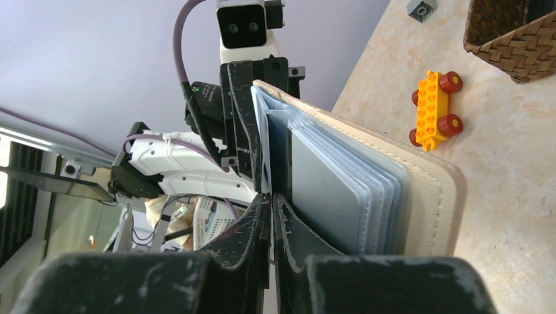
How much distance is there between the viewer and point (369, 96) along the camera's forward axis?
0.579 metres

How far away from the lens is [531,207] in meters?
0.251

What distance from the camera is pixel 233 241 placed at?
0.084 meters

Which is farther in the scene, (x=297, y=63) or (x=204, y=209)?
(x=204, y=209)

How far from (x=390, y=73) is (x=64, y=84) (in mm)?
759

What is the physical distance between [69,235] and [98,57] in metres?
4.281

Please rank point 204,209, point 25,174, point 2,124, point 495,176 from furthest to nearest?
point 204,209 → point 2,124 → point 25,174 → point 495,176

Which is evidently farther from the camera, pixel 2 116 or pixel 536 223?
pixel 2 116

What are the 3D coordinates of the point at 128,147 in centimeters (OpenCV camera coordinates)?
(-28.1, -2.2, 53.1)

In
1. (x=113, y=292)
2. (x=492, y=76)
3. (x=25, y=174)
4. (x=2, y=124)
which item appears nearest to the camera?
(x=113, y=292)

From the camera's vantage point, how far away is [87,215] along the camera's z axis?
3912 mm

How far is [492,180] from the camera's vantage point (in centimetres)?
29.1

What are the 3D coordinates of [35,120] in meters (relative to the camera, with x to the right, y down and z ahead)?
(-0.631, -0.102, 0.729)

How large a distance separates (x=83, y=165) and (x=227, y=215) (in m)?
0.440

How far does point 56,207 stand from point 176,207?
4.102 meters

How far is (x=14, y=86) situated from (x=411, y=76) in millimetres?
895

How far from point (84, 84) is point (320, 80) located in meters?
0.596

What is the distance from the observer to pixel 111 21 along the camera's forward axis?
637 millimetres

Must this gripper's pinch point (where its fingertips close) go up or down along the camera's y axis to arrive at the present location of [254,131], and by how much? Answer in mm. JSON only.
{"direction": "up", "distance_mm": 41}

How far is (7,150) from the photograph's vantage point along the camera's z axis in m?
2.632

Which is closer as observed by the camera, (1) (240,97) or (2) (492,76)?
(1) (240,97)

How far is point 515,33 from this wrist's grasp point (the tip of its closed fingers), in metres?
0.253

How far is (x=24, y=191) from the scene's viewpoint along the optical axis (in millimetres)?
3455

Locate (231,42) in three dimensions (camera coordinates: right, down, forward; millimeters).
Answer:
(-43, -106, 258)

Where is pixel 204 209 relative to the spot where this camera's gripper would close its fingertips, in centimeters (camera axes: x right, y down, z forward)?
(-29.7, 18.5, 101.4)

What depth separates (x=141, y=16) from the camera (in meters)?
0.639

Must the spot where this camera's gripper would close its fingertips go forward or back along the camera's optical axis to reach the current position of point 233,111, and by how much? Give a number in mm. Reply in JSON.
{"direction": "forward", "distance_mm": 101}
